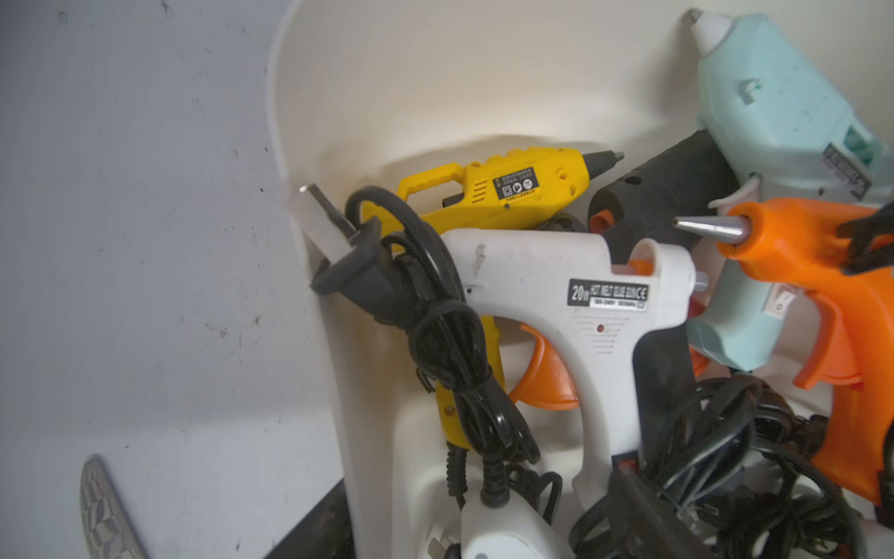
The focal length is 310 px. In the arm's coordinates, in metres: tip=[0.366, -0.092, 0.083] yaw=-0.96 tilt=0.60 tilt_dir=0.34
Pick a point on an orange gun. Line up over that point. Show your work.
Orange gun: pixel (780, 235)
Where the gripper would land: (441, 411)
Offset right in the image ≈ 0.089 m
Offset up in the image ≈ 0.065 m
Image right, in the arm's axes = (cos(yaw), sin(yaw)) = (cos(-0.96), sin(-0.96)) = (0.574, -0.819)
Image up, in the arm's axes = (-sin(yaw), cos(yaw)) = (0.819, 0.574)
Move = offset right * image right + offset up * image up = 0.089 * (0.574, -0.819) + 0.065 * (0.819, 0.574) = (0.104, -0.036) m
Goal = tip + move = (0.366, -0.092) + (0.104, -0.036) = (0.470, -0.128) m
Distance to move = sqrt(0.104^2 + (-0.036)^2) = 0.110 m
Lined up to begin with (within 0.02 m)? 0.110 >= 0.02, so no
